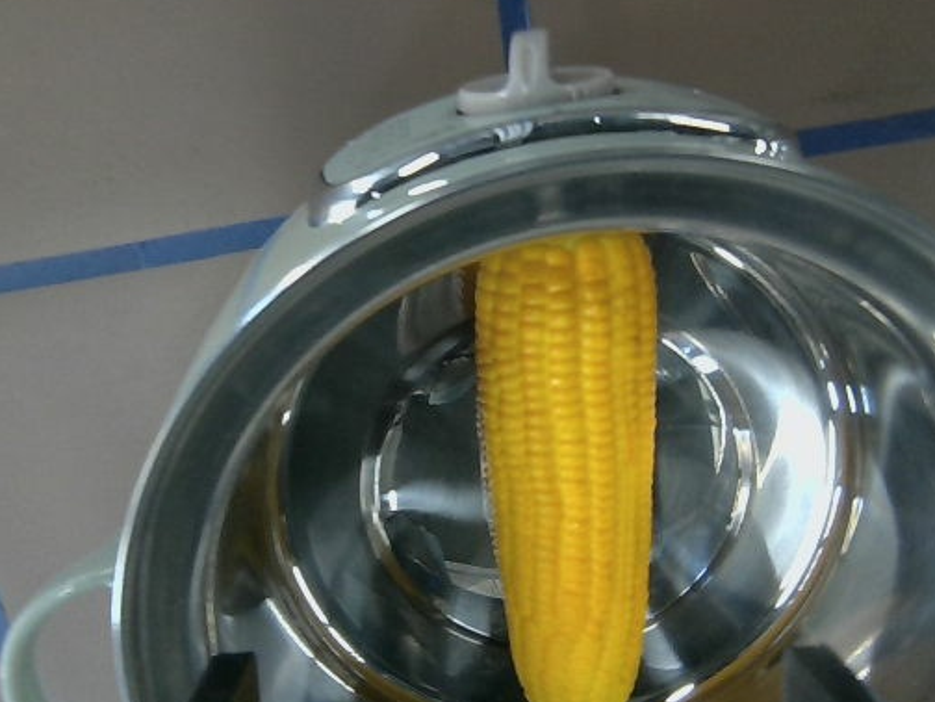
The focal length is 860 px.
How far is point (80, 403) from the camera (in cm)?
32.2
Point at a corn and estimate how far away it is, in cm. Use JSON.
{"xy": [563, 303], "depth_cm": 22.1}
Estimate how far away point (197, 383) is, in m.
0.18
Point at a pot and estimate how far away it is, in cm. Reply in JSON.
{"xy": [846, 381], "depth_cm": 25.0}
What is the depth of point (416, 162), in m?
0.18
